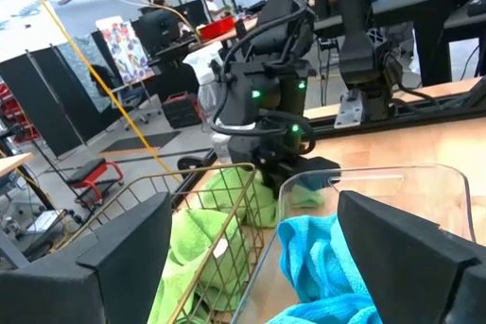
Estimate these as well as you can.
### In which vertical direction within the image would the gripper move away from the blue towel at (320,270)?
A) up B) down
A

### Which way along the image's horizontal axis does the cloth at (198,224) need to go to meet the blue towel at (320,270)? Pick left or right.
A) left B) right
B

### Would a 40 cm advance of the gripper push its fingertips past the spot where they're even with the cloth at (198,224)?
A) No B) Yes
B

